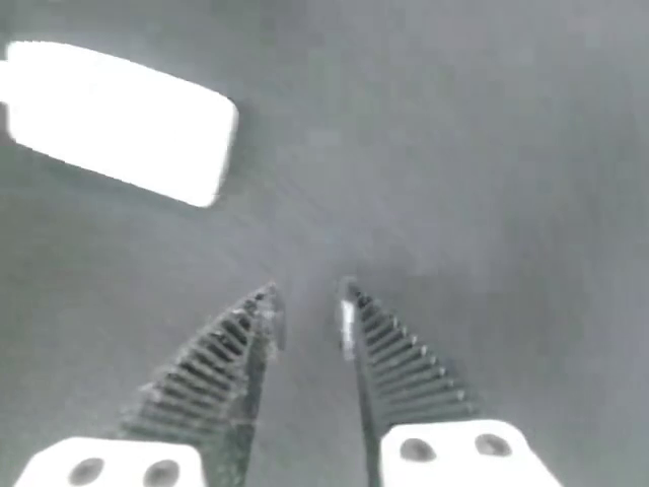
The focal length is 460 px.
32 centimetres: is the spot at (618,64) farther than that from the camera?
no
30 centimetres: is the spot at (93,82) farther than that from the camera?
no
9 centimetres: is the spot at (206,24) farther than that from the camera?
yes
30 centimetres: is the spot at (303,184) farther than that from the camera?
no
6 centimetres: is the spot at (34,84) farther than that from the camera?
yes
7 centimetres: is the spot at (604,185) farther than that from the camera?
yes
